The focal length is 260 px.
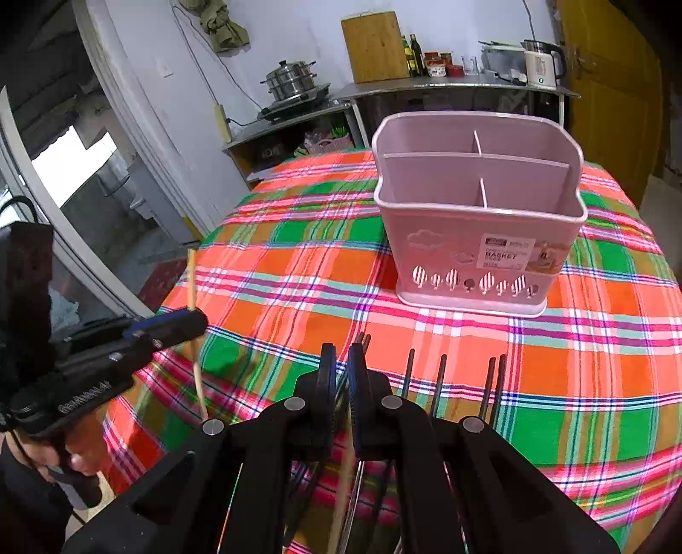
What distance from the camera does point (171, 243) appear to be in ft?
6.90

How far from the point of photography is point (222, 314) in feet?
0.98

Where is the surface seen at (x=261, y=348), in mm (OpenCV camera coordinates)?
(-78, 63, 250)

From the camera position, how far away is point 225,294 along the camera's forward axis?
318 mm

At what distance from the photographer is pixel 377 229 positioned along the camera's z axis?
0.973 feet

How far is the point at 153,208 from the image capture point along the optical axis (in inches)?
64.80

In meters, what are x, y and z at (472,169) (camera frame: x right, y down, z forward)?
(0.094, -0.081, 0.154)

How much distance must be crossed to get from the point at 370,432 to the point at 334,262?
232mm

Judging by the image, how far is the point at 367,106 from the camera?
3.884 feet

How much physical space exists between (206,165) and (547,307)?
146.1 centimetres

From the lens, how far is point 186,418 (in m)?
0.22

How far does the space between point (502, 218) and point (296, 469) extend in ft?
0.75

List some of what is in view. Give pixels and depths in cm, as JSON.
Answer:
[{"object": "basket", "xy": [480, 213], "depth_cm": 13.2}]

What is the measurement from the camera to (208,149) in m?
1.12

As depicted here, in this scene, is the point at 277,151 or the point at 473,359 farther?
the point at 277,151

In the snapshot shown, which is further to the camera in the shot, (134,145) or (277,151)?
(277,151)

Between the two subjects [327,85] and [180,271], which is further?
[180,271]

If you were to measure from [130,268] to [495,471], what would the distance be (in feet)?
11.03
